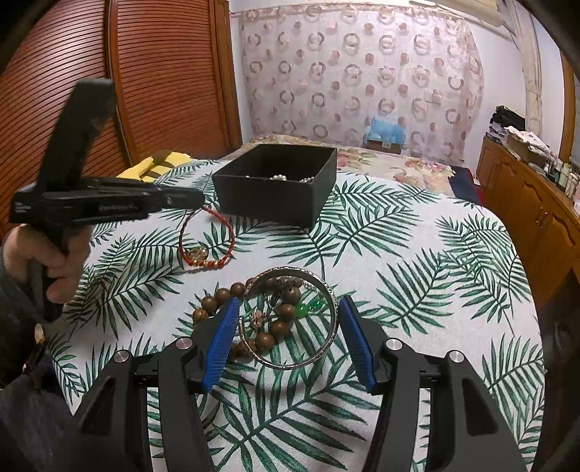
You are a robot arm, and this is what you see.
Could you tell me how far apart the yellow striped plush seen at (156,167) and the black open box seen at (276,189) really are (inches)?
26.7
What's the range from the camera to the spot at (139,122) (inches)?
28.1
The spot at (404,143) — depth (inches)?
66.5
Which is closer to the camera if you compare the yellow striped plush seen at (156,167) and the black open box seen at (276,189)?
black open box
From the camera, how far is the spot at (212,195) (inches)?
13.1
From this vantage point, how far off is the spot at (353,405) (inches)?
4.4
Guess how far the spot at (286,116) is from the lens. (Unit: inches)
77.9
Is the spot at (353,381) nearer than 11 inches to the camera or not? (Y/N)
Y
